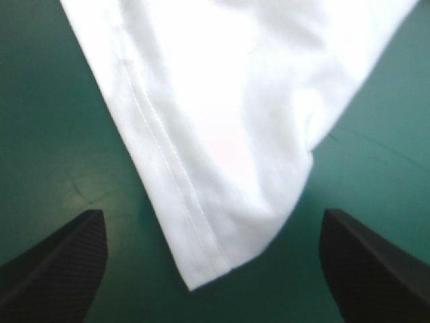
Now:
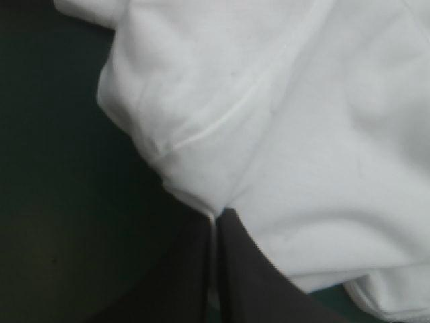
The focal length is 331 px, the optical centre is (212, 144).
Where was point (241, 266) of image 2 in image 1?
on the gripper
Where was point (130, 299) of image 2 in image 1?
on the gripper
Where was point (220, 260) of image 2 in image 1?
on the gripper
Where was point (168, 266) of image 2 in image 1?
on the gripper
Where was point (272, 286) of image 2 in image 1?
on the gripper
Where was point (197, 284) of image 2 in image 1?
on the gripper
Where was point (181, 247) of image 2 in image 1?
on the gripper
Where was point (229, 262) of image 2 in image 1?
on the gripper
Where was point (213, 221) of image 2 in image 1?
on the gripper
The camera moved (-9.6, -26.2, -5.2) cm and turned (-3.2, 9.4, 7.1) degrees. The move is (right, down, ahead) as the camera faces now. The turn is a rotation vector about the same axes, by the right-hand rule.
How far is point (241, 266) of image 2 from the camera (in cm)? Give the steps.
Match in image 1: it moves with the camera, so can't triangulate
Depth ≈ 8.0 cm
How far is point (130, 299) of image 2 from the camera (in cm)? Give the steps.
Match in image 1: it moves with the camera, so can't triangulate
Depth ≈ 6.6 cm
